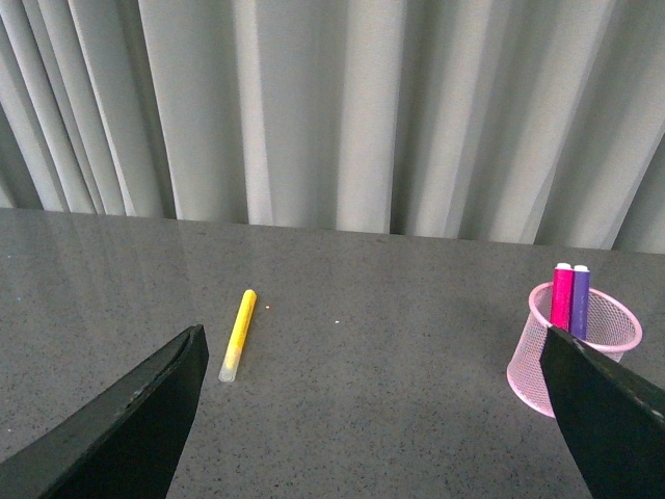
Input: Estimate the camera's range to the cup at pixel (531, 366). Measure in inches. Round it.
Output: about 15 in
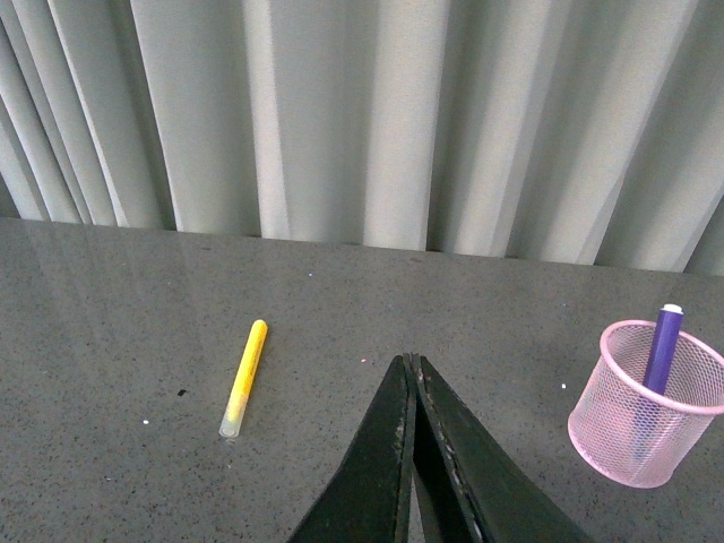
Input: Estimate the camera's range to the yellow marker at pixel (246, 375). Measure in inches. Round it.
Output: about 16 in
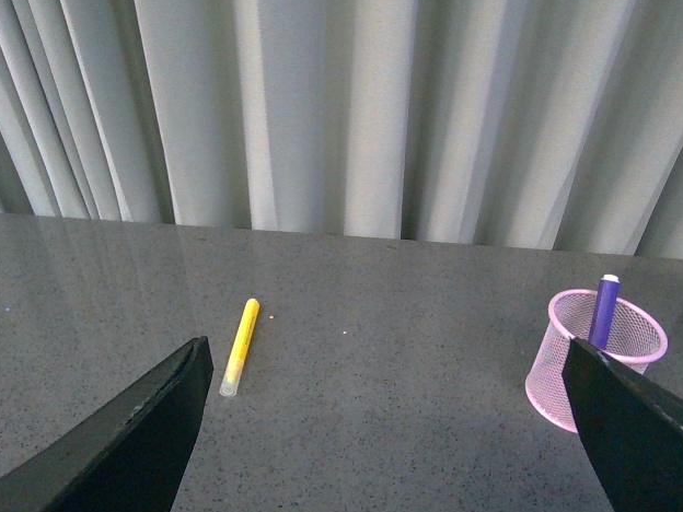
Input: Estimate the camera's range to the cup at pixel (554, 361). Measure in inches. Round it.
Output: about 15 in
